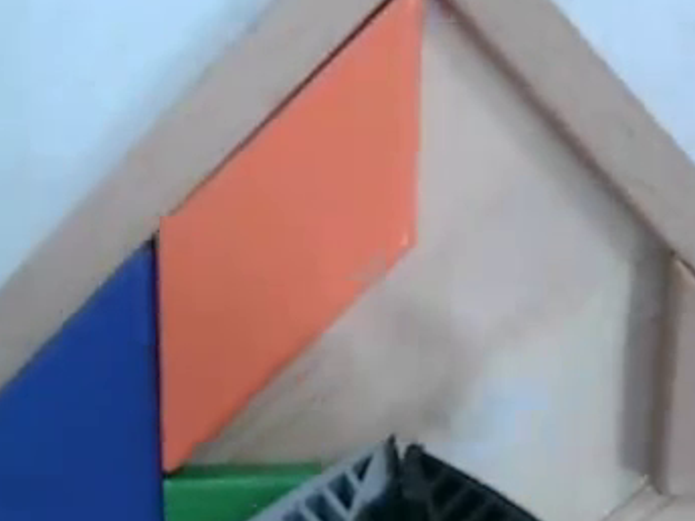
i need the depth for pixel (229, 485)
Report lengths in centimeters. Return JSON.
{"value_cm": 13.2}
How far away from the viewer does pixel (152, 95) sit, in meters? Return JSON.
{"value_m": 0.138}
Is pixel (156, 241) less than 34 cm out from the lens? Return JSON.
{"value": true}
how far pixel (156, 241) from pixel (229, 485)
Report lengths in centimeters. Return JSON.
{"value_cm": 3.7}
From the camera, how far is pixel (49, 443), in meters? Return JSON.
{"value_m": 0.136}
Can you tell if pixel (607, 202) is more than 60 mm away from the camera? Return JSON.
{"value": true}
